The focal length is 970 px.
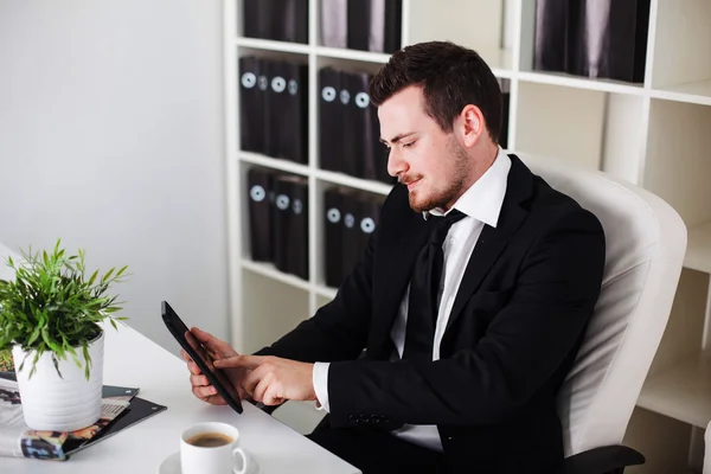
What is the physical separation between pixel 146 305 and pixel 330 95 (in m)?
0.92

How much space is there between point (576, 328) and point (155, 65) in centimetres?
182

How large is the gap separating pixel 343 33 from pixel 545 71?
0.67 m

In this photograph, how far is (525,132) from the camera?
2.42 m

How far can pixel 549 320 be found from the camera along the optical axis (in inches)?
61.9

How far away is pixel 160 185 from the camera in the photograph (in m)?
3.08

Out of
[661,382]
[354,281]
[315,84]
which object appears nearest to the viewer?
[354,281]

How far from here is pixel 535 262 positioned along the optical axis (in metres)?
1.63

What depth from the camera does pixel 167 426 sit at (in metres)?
1.46

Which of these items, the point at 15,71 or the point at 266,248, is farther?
the point at 266,248

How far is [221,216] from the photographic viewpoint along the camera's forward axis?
3258mm

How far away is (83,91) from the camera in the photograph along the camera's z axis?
9.30 feet

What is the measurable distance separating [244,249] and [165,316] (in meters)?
1.82

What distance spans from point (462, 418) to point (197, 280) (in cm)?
184

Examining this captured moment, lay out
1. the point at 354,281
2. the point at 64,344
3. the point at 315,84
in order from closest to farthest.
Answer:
the point at 64,344 < the point at 354,281 < the point at 315,84

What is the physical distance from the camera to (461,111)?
1720 mm

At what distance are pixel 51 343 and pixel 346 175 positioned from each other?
159 cm

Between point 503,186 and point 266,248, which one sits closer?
point 503,186

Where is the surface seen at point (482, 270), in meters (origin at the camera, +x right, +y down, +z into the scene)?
(0.22, 0.06, 1.69)

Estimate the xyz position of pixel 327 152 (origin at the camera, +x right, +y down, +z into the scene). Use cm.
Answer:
(-8, -25, 290)

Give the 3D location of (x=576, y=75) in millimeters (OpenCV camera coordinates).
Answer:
(523, -383, 2289)

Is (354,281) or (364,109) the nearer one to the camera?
(354,281)

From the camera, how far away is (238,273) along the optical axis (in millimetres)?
3268
